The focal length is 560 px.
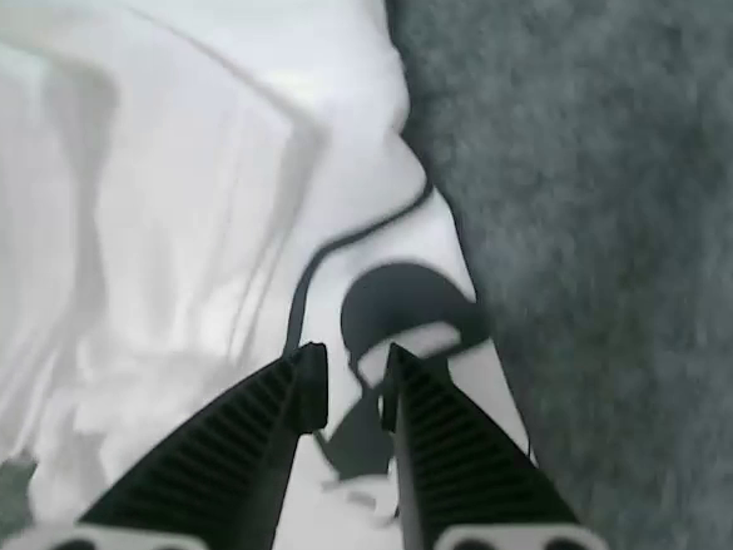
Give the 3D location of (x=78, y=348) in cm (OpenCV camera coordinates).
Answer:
(-8.4, 2.2, 16.6)

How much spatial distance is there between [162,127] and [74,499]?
122mm

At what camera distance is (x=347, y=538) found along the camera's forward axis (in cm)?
19.6

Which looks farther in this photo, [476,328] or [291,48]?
[476,328]

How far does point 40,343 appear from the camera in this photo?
164 mm

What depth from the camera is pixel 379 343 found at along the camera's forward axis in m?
0.17

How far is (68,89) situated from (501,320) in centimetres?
13.3

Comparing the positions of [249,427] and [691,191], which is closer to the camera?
[249,427]

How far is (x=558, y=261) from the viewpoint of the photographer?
6.52 inches

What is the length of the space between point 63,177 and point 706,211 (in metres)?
0.18

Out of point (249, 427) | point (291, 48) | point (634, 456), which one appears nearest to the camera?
point (249, 427)

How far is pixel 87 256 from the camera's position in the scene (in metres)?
0.15

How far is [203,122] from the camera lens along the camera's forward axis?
0.14 meters

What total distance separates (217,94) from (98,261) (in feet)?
0.19

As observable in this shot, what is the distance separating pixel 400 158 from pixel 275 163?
3.3 centimetres

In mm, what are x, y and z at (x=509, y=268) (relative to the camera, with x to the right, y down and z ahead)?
(42, -2, 166)

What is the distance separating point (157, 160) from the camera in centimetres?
14.7

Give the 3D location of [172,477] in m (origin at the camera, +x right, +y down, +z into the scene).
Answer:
(-0.030, 0.031, 0.088)

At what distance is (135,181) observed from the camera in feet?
0.49

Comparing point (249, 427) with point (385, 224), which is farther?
point (385, 224)

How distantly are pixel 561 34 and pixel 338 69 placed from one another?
2.23 inches

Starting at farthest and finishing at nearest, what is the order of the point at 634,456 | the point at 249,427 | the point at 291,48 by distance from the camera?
the point at 634,456
the point at 291,48
the point at 249,427

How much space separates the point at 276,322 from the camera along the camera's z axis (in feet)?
0.55
